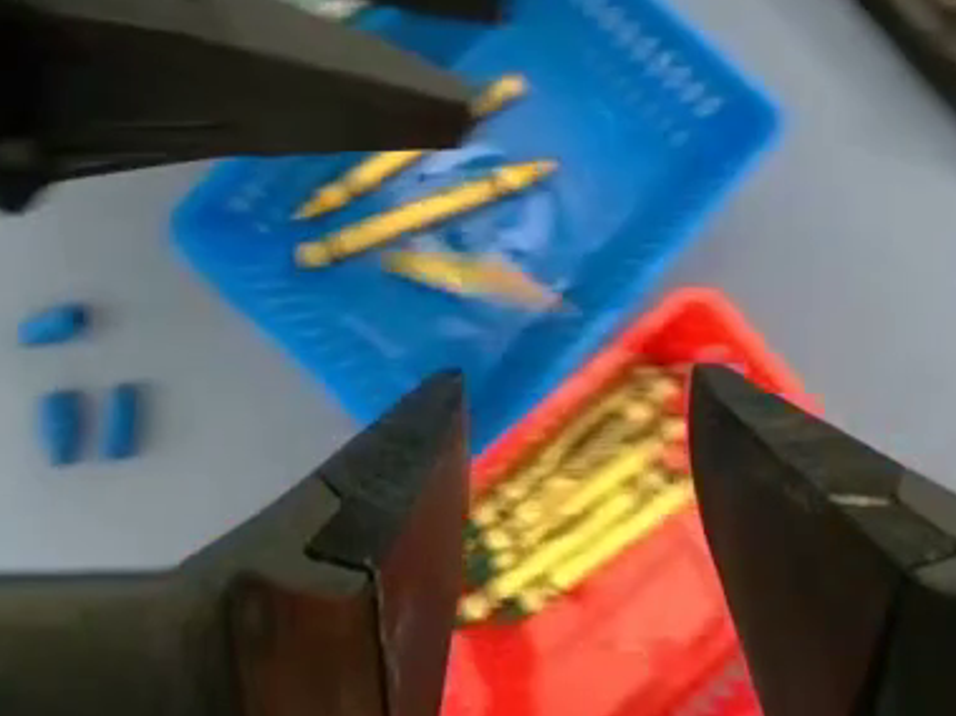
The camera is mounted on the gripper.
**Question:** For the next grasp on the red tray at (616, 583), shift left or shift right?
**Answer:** right

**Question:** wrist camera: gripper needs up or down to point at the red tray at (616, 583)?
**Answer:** down

